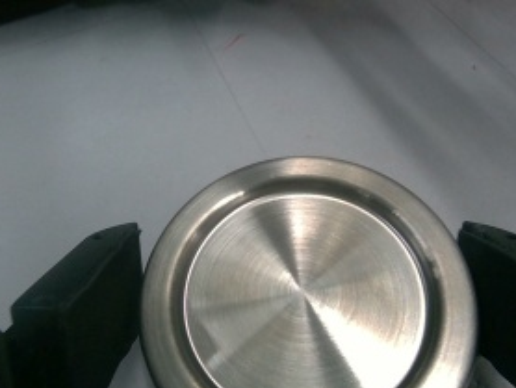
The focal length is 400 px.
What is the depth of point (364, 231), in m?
0.082
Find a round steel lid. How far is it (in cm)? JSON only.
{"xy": [309, 303], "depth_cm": 7.6}
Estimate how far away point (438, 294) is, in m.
0.074
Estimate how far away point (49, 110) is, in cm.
15.0
